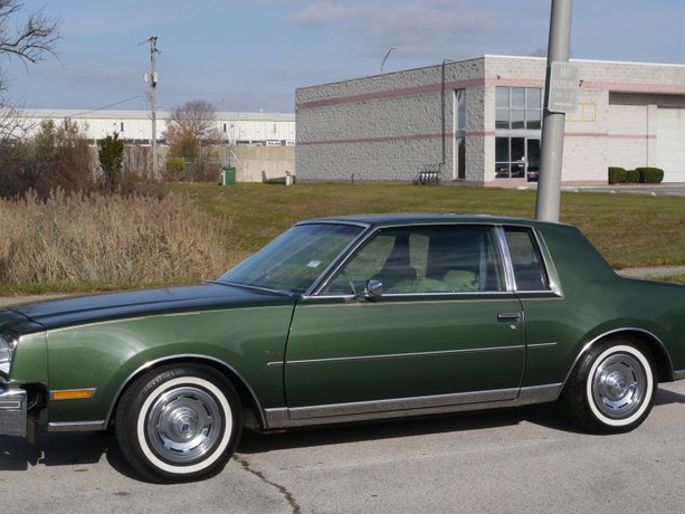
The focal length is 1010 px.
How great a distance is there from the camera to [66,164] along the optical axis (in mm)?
26867

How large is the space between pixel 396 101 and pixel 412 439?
4718cm

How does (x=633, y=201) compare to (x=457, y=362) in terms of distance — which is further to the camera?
(x=633, y=201)

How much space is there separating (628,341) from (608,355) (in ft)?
0.63

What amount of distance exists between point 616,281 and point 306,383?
243 cm

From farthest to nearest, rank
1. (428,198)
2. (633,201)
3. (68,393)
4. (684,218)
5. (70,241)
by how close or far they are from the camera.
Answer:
(428,198)
(633,201)
(684,218)
(70,241)
(68,393)

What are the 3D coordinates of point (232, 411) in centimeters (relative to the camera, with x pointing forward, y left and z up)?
(591, 63, -90)

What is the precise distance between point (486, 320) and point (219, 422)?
1.82 m

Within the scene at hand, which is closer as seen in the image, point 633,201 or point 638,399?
point 638,399

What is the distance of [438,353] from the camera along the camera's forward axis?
6.32 m

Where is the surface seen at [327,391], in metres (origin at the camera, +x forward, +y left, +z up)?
(6.08, 0.09, -0.80)

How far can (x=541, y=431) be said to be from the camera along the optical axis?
7.00 metres

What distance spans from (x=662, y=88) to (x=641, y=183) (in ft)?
16.9

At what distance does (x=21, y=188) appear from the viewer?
981 inches

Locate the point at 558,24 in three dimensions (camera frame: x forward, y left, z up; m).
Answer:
(10.37, -2.22, 2.40)

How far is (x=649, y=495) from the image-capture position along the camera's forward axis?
5592 mm

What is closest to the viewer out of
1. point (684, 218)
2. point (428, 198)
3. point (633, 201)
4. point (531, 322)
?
point (531, 322)

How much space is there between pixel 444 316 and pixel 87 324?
2.17 meters

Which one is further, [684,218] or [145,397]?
[684,218]

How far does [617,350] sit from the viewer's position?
6887 mm

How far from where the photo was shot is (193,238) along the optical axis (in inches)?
613

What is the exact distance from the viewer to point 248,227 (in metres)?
31.0

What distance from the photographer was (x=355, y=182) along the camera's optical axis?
57.4 m
